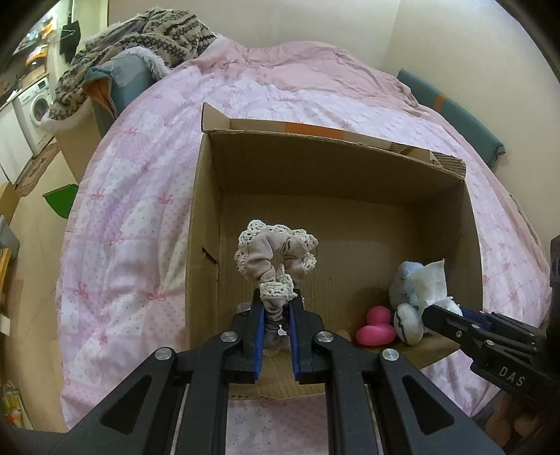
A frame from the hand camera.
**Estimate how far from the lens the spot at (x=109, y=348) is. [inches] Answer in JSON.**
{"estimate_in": 6.0}

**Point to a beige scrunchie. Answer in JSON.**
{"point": [277, 256]}

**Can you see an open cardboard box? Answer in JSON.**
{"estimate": true}

